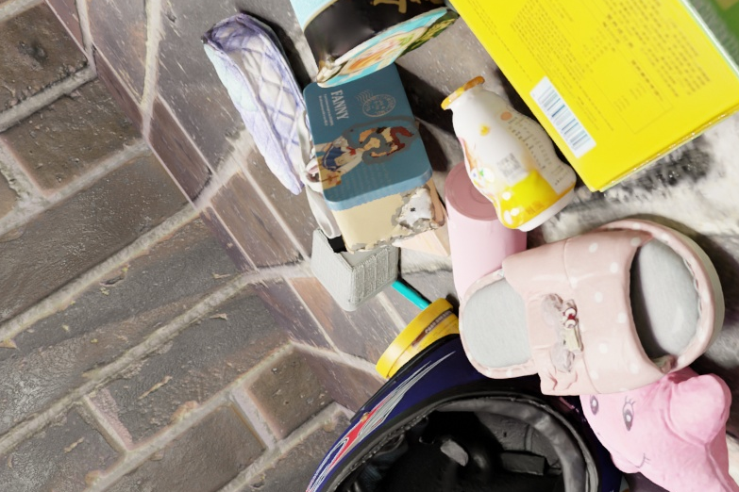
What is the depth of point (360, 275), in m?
1.054
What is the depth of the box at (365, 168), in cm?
71.7
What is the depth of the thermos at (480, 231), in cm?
75.4
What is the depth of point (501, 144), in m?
0.574
